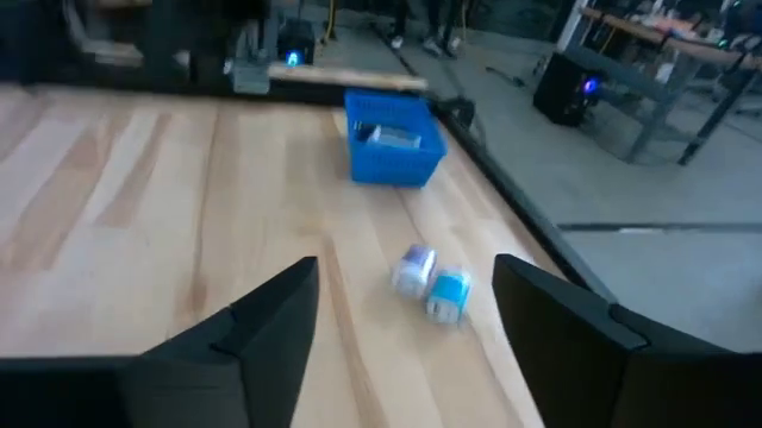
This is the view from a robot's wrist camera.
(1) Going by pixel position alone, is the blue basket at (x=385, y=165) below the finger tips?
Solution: No.
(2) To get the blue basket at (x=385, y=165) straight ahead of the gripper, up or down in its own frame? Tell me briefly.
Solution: The gripper should go down.
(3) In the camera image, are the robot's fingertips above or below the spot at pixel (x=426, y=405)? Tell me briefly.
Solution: In the camera image, the robot's fingertips are above the spot at pixel (x=426, y=405).
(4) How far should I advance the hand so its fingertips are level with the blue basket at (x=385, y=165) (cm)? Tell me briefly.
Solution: The blue basket at (x=385, y=165): 34.7 cm.
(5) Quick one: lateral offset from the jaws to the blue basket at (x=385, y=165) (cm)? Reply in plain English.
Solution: 0.4 cm left to line up with the blue basket at (x=385, y=165).
